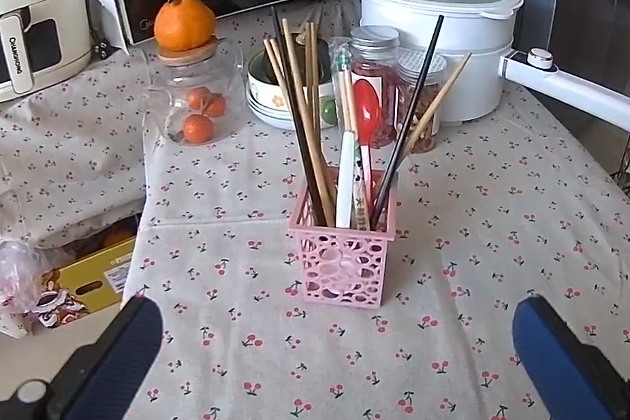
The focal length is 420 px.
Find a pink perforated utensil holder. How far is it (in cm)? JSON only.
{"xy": [340, 263], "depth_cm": 32.0}
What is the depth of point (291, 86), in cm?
30.8
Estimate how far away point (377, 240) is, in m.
0.293
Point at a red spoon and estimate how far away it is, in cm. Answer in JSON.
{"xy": [371, 115], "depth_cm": 33.4}
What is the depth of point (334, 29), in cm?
80.0
